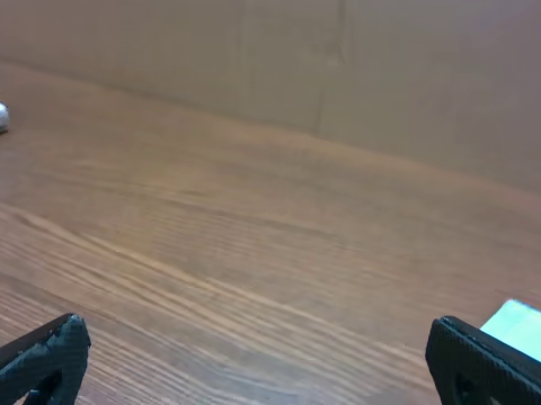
Check whether the distance from the camera to the point at (455, 75) exceeds 1000 millimetres. Return a boolean. false
Which is closer: the point at (241, 124), the point at (361, 219)? The point at (361, 219), by the look of it.
Under 1000 millimetres from the camera, the point at (497, 226)? Return a boolean. true
